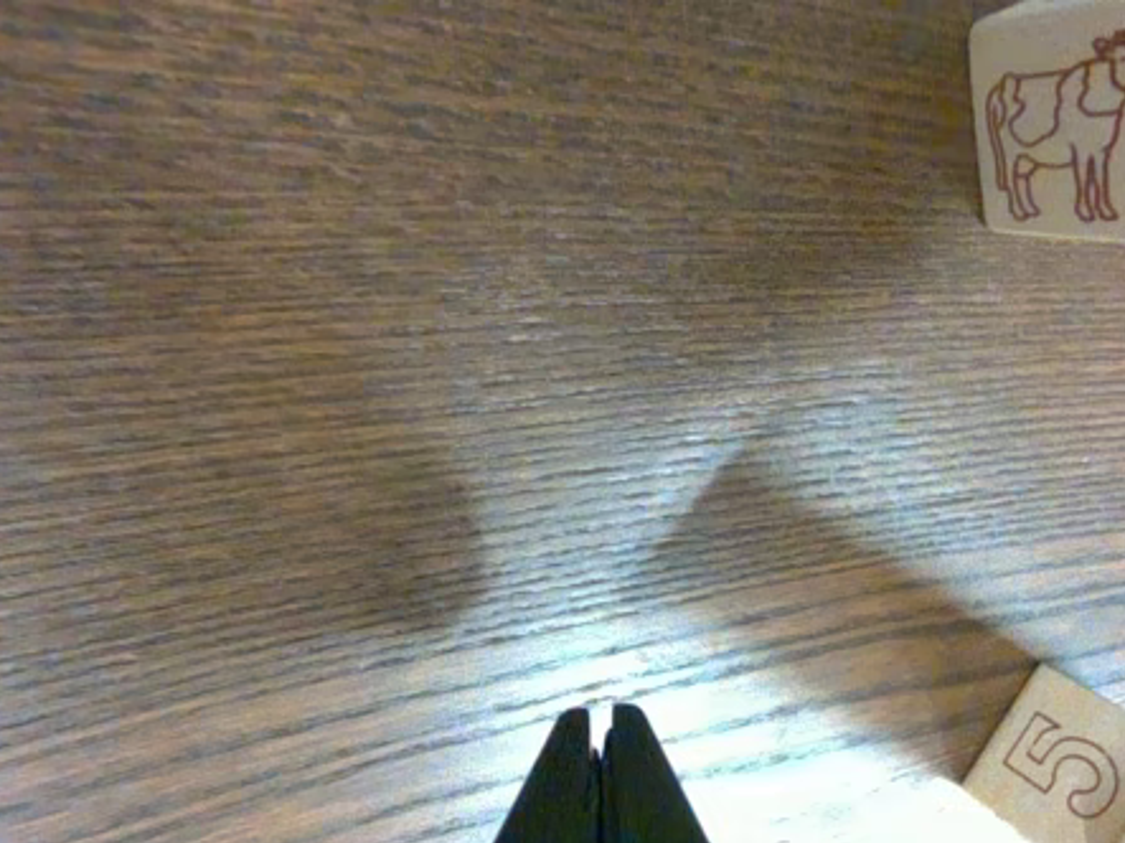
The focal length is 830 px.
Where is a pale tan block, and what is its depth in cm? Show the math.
Location: (1072, 765)
Opposite edges: (1024, 833), (1114, 707)
Apparent size = sqrt((1114 - 1024)^2 + (833 - 707)^2) = 155 px
Real size ≈ 2.9 cm
Distance = focal length * real size / apparent size = 830 * 2.9 / 155 = 15.5 cm
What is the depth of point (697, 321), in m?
0.109
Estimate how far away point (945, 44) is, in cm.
11.4
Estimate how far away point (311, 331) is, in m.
0.089
